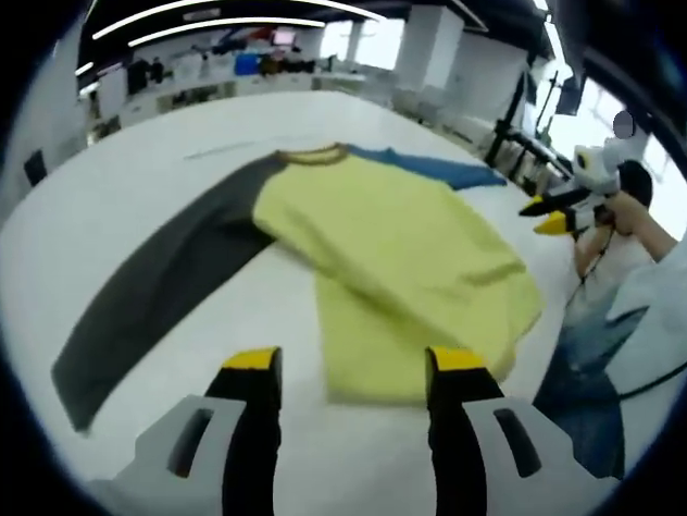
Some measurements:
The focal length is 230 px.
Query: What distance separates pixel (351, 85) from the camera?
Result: It's about 86.0 in away.
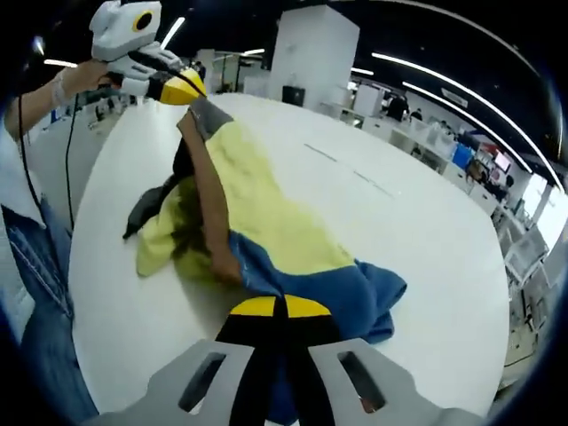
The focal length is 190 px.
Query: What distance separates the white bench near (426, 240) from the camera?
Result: It's about 10.4 in away.
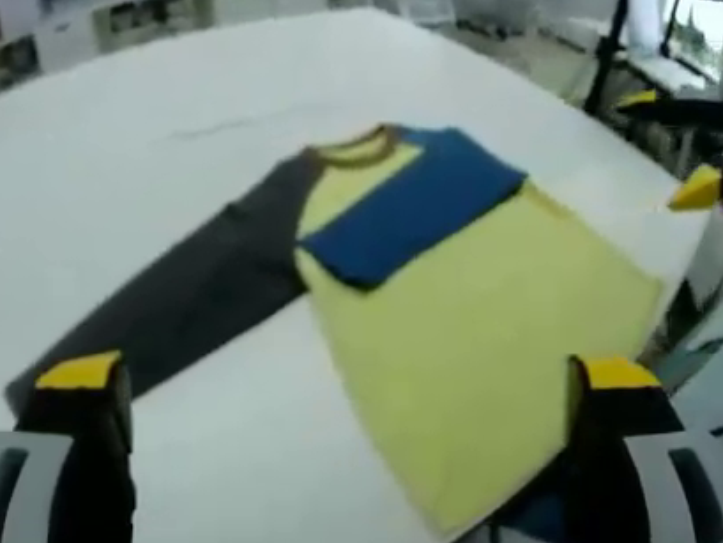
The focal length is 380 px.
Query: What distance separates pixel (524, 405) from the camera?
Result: It's about 10.9 in away.
